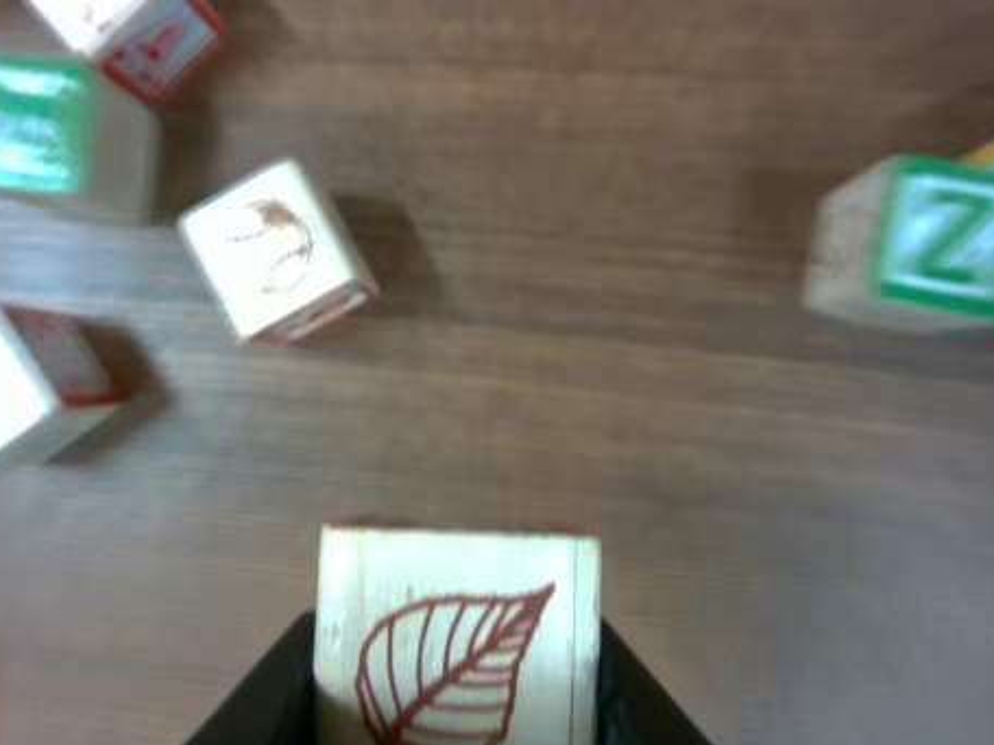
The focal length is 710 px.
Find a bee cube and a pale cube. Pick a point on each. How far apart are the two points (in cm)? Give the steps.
Bee cube: pixel (929, 227), depth ≈ 14.5 cm
Pale cube: pixel (267, 236), depth ≈ 15.5 cm
Difference in the image plane ≈ 14.0 cm
Depth difference = 15.5 − 14.5 = 1.0 cm
Distance = √(difference in the image plane² + depth difference²) = √(14.0² + 1.0²) = 14.0 cm
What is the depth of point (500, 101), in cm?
18.2
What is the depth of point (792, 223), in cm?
17.7
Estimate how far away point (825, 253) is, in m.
0.170
